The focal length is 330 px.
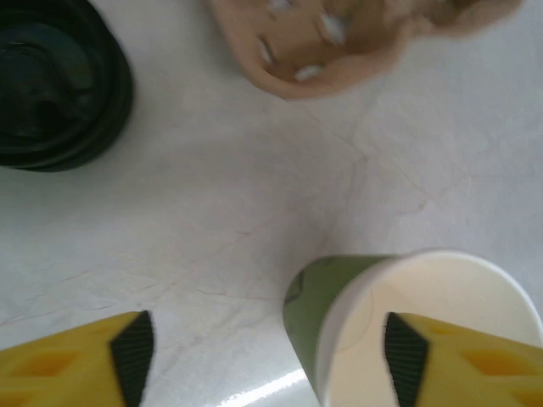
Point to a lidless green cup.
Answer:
(373, 341)

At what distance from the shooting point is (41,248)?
0.186 metres

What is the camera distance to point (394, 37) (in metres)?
0.183

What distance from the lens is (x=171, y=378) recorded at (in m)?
0.197

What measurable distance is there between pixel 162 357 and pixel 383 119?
0.211 metres

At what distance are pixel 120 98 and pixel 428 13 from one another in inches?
8.91

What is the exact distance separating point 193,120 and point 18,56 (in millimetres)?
91

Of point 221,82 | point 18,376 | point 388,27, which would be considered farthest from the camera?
point 221,82

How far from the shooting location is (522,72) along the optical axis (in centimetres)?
26.1

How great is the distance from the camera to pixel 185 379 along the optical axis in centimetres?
19.8

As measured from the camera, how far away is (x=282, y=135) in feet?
0.717

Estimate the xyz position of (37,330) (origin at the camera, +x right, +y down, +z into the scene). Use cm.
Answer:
(-12.8, 7.0, 18.4)

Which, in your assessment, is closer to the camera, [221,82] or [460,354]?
[460,354]

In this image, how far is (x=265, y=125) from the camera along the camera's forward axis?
0.710 ft

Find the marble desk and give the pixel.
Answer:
[212,196]

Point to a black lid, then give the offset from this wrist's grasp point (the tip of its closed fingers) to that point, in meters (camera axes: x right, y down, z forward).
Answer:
(50, 85), offset (-0.113, -0.097, 0.078)

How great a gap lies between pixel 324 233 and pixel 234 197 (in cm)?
6.4

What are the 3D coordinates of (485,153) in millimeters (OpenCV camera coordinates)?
(166, -38, 250)

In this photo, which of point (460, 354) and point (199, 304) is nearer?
point (460, 354)

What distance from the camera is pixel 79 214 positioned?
19.1 centimetres
